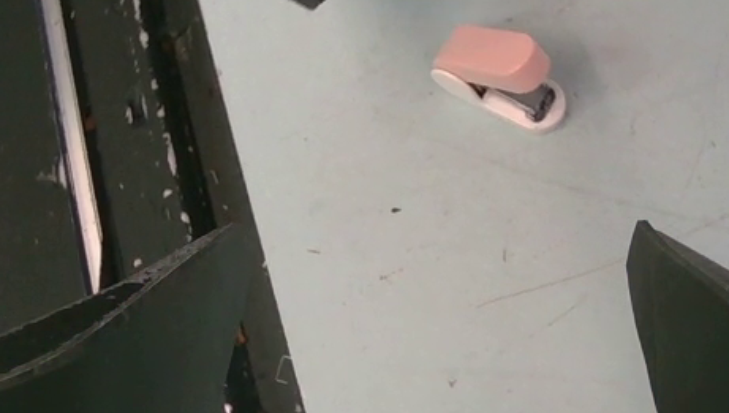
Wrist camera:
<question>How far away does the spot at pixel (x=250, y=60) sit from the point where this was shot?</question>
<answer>38 centimeters</answer>
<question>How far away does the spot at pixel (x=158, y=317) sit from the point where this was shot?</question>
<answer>11 centimeters</answer>
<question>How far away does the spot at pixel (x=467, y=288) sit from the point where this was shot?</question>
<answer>32 centimeters</answer>
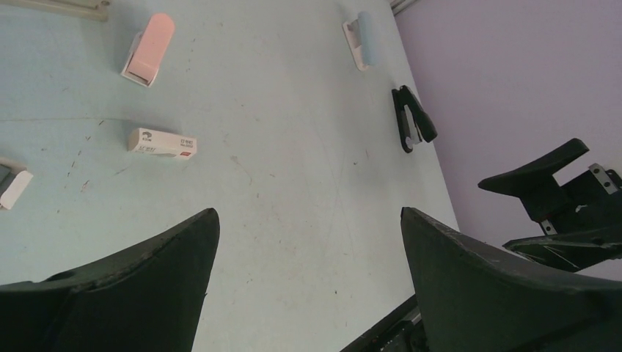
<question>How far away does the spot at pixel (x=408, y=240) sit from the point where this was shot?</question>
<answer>14 centimeters</answer>
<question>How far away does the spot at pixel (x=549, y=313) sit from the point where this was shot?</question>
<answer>6 centimeters</answer>
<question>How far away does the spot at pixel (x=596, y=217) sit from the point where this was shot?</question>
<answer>35 centimeters</answer>
